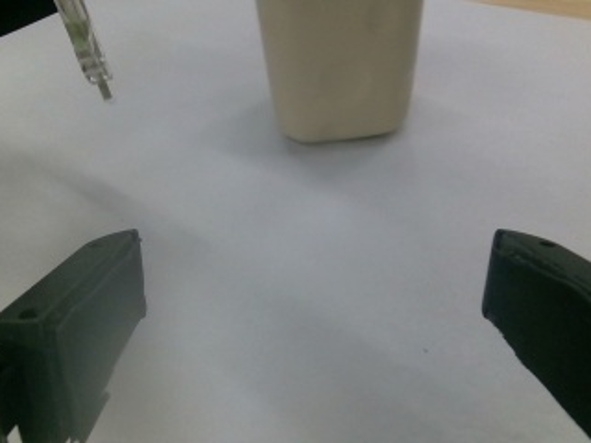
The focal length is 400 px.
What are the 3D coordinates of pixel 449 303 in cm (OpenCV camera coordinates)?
(6.5, 3.5, 17.3)

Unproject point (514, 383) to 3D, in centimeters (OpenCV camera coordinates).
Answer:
(8.0, 5.9, 15.0)

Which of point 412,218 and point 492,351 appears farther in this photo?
point 412,218

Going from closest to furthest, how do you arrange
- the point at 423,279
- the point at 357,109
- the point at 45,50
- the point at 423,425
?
the point at 423,425 → the point at 423,279 → the point at 357,109 → the point at 45,50

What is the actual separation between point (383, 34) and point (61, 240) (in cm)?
20.3

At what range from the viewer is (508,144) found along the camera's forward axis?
23.4cm

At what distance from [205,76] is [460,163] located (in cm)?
21.0

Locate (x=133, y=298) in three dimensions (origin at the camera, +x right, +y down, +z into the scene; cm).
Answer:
(-3.7, 1.7, 8.9)

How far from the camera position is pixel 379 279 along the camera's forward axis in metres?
0.185

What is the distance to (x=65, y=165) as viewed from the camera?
267 mm

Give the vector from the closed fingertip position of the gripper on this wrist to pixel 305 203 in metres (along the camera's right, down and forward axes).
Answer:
(0.001, -0.016, 0.107)

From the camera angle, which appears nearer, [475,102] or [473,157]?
[473,157]

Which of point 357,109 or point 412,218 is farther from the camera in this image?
point 357,109

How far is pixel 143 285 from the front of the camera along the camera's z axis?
9.4 centimetres

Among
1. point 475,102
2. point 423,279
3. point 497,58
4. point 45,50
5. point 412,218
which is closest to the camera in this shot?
point 423,279

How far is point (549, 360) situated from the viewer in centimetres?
7.9

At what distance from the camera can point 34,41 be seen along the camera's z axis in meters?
0.420

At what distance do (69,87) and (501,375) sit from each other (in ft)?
1.236

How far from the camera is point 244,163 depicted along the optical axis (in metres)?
0.247

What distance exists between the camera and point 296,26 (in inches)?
7.49

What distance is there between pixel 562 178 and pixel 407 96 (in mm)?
91

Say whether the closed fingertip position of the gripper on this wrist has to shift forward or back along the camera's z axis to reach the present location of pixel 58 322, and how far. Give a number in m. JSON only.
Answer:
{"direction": "back", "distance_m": 0.052}

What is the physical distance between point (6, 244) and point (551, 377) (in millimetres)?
260

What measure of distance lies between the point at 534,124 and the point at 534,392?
6.39 inches

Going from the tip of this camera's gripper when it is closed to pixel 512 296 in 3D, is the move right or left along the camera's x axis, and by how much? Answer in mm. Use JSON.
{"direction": "right", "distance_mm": 43}

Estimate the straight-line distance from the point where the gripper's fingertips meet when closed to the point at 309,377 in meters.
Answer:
0.072

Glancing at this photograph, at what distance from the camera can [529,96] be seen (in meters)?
0.261
